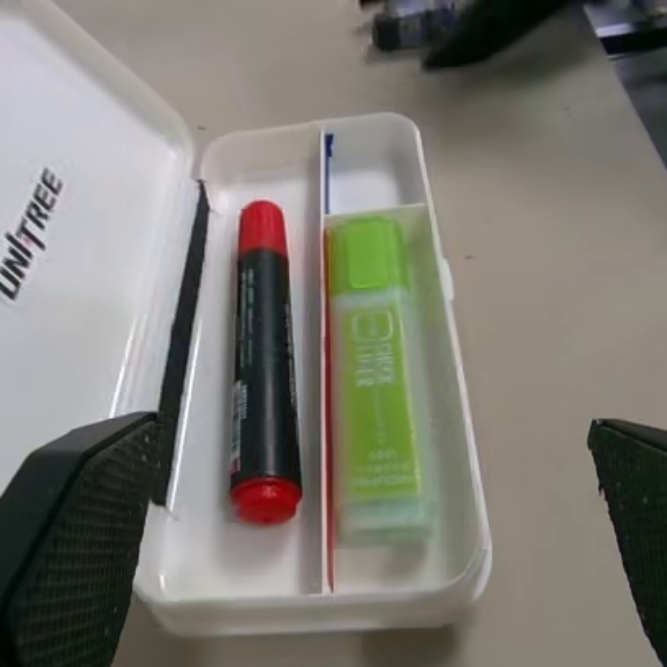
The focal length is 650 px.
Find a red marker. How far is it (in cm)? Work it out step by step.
Pixel: (265, 376)
Edge pixels: (234, 362), (293, 362)
Span in pixels = 293 − 234 = 59 px
Physical span ≈ 1.7 cm
Distance = focal length × physical span ÷ span in pixels = 650 × 1.7 ÷ 59 = 18.7 cm
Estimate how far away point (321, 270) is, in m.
0.208
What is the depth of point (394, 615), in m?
0.151
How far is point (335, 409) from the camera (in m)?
0.178
